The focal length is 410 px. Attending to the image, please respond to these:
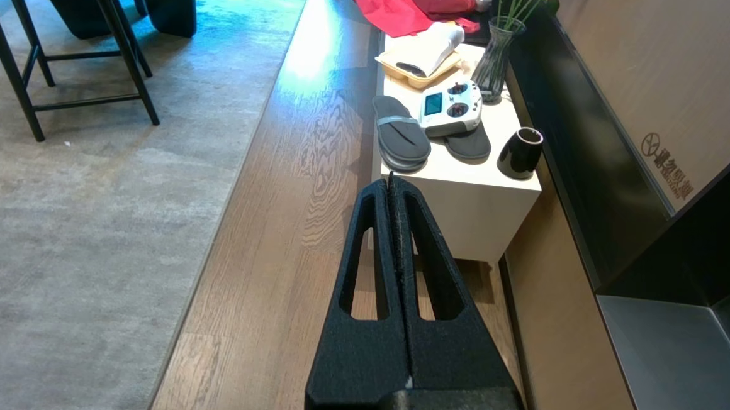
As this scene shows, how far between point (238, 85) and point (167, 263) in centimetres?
93.6

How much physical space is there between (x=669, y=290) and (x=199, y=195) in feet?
4.20

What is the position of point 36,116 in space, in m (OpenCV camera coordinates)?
(-1.152, -0.309, 1.365)

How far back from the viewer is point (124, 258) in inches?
44.95

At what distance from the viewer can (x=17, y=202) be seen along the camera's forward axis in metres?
1.23

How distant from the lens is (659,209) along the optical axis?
69.2 cm

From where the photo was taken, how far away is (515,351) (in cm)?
109.9

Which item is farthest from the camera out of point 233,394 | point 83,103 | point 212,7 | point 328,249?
point 212,7

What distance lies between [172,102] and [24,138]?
0.52m

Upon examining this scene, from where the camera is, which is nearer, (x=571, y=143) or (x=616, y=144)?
(x=616, y=144)

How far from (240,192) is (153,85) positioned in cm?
77.1

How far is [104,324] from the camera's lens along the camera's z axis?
1.01m

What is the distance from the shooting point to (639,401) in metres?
0.66

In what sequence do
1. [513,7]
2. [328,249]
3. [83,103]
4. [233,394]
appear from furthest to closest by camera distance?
1. [83,103]
2. [328,249]
3. [513,7]
4. [233,394]

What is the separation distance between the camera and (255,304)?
1093 millimetres

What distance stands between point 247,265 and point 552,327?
0.82 m

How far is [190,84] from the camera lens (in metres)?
1.74

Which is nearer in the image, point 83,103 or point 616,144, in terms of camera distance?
point 616,144

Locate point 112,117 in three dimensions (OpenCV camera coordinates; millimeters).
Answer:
(-989, -343, 1540)

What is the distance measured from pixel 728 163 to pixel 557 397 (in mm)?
578

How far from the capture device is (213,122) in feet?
5.18

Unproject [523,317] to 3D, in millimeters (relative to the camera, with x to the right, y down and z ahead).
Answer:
(420, 303, 1085)

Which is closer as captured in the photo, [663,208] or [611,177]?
[663,208]
